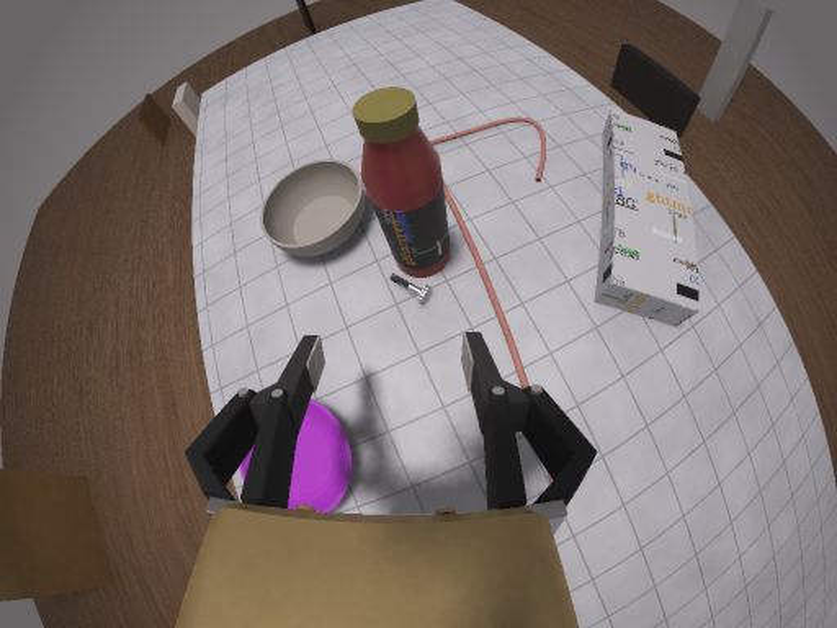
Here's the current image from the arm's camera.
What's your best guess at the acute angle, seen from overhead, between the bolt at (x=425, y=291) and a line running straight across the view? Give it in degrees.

33

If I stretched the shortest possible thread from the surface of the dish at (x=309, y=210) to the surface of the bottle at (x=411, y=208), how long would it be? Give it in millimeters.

30

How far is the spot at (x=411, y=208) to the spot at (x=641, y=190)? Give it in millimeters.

197

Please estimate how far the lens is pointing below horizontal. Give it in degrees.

69

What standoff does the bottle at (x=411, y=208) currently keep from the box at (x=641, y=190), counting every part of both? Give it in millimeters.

118

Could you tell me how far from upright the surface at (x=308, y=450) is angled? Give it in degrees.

90

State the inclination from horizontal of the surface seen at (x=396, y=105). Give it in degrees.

0

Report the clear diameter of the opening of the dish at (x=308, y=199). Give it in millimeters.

88

